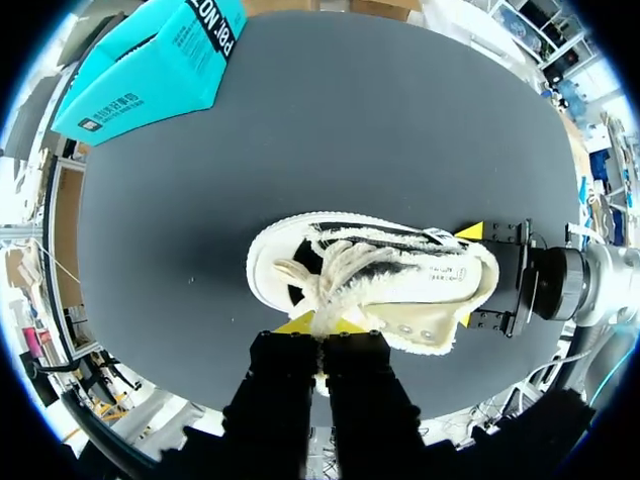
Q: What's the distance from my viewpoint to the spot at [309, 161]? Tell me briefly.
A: 22.0 centimeters, roughly.
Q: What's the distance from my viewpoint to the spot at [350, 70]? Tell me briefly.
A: 21.6 centimeters, roughly.
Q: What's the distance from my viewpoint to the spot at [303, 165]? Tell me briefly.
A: 22.0 centimeters, roughly.
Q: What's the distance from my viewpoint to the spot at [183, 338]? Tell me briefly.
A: 22.9 centimeters, roughly.
